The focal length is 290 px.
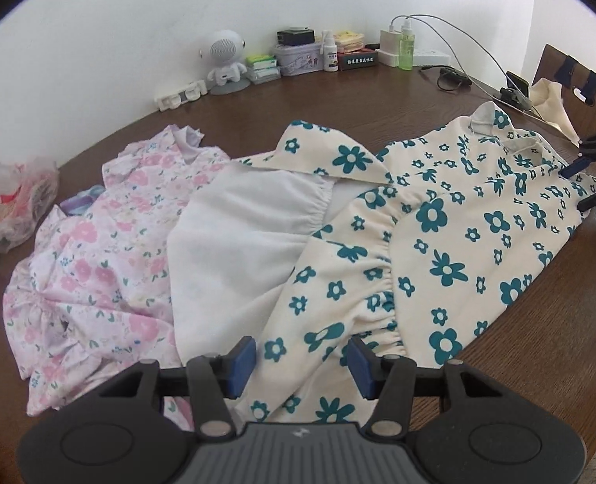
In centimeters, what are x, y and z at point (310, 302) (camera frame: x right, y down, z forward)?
(0.7, 3.6, 17.0)

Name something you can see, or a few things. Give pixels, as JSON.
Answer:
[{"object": "plastic bag", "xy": [16, 202]}]

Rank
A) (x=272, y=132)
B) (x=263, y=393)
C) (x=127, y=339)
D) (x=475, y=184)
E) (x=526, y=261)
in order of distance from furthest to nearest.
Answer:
(x=272, y=132) > (x=475, y=184) > (x=526, y=261) > (x=127, y=339) > (x=263, y=393)

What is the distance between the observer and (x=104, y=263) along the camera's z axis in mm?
200

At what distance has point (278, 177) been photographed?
0.251m

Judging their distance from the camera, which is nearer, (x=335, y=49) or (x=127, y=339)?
(x=127, y=339)

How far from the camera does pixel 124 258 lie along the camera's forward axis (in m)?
0.211

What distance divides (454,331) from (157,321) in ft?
0.703

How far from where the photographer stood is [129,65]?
1.368 feet

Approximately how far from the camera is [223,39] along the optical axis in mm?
423

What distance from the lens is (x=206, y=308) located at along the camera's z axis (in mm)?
191

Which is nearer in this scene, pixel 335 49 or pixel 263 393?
pixel 263 393

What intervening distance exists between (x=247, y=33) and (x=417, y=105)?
0.369 metres

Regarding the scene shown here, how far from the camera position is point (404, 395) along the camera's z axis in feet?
0.227

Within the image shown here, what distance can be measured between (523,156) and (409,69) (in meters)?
0.366

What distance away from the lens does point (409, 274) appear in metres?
0.207

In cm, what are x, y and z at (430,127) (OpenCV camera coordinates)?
(18.8, -16.9, 36.6)

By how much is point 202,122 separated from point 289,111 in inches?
5.53
